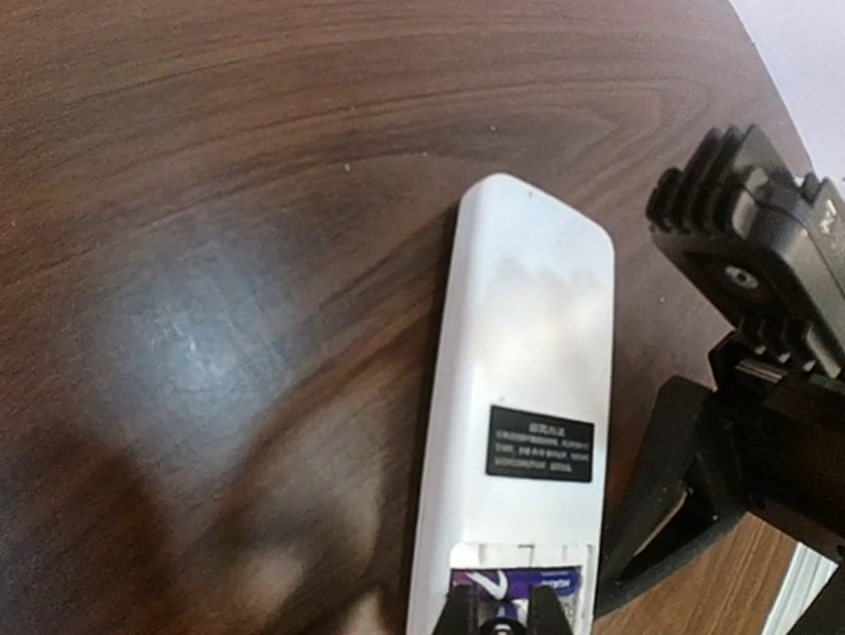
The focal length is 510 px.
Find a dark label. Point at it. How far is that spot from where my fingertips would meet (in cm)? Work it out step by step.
Where the fingertips would meet: at (502, 607), depth ~ 9.3 cm
Dark label: at (530, 446), depth ~ 12.6 cm
Ahead = object depth - fingertip depth = 12.6 - 9.3 = 3.3 cm
Right of the fingertips ~ 0.7 cm
Down from the fingertips ~ -2.7 cm
Distance = sqrt(ahead**2 + right**2 + down**2) = sqrt(3.3**2 + 0.7**2 + (-2.7)**2) = 4.3 cm
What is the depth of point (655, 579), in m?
0.15
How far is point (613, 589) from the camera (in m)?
0.14
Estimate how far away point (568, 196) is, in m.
0.18
